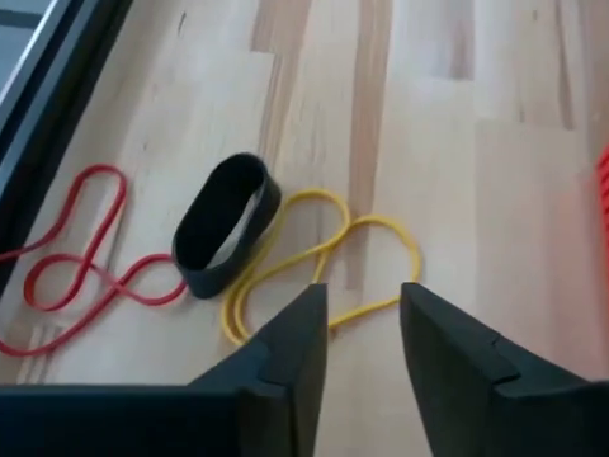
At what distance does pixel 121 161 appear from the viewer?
0.188 meters

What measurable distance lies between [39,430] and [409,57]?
8.27 inches

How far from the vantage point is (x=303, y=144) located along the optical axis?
0.613ft

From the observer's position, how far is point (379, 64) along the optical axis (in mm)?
203

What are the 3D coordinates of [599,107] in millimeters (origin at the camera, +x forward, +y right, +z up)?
(186, 141, 58)

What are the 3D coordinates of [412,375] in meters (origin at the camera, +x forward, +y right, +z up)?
(0.092, 0.025, -0.034)

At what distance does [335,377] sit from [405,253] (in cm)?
5.5

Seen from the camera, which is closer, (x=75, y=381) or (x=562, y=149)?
(x=75, y=381)

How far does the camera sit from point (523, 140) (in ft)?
0.596

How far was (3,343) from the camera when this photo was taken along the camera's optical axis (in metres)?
0.158

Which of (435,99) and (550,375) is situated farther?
(435,99)

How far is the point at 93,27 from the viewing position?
0.205 meters

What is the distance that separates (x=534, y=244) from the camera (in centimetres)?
16.2

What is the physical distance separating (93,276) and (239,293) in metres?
0.058

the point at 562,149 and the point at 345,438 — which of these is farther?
the point at 562,149

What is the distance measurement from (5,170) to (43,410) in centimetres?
16.8

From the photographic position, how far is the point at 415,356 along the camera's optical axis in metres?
0.089
